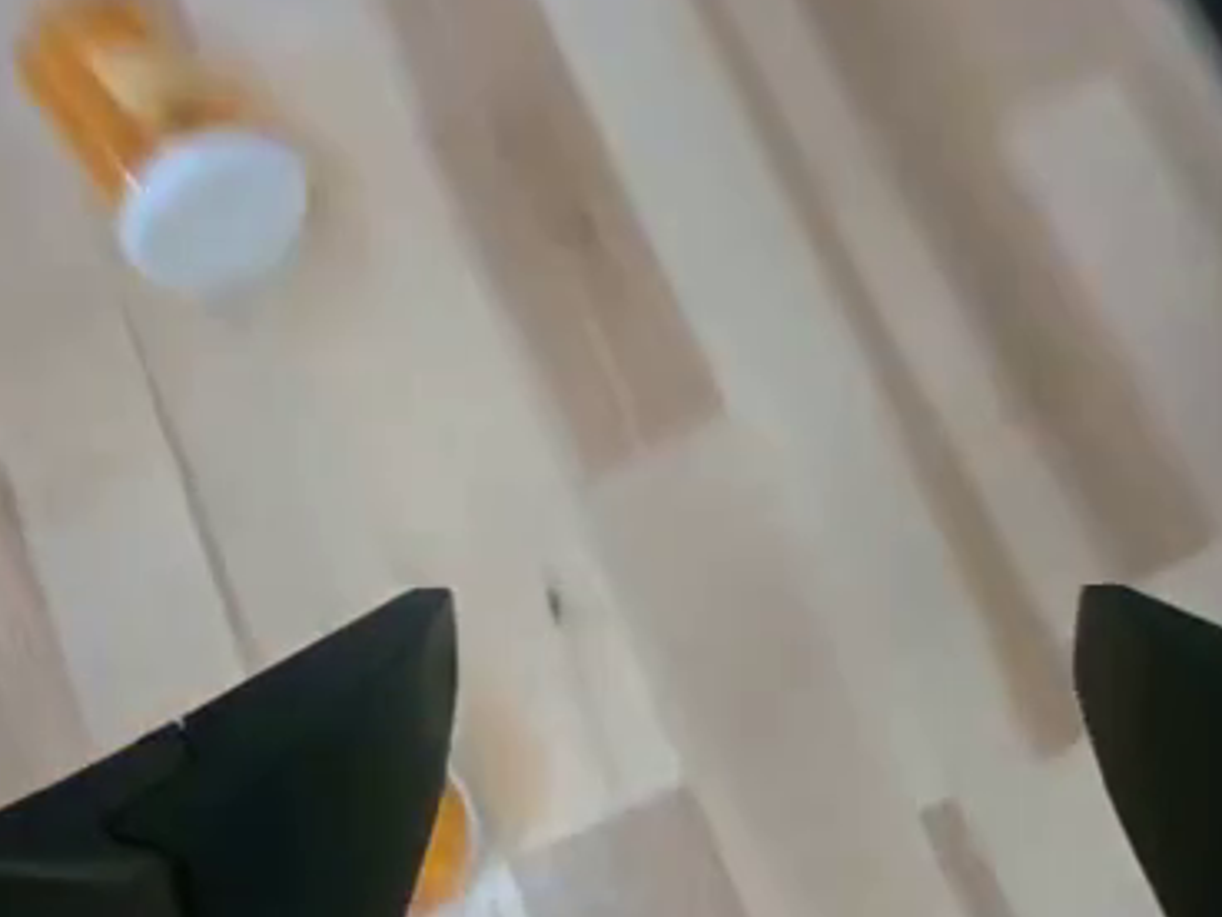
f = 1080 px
Looking through the camera, the white-capped orange pill bottle at column 200, row 177 is about 0.258 metres away.
The true length of the white-capped orange pill bottle at column 200, row 177, not its pixel size, is 0.083 metres.
Measured across, the white-capped orange pill bottle at column 200, row 177 comes to 0.040 metres.
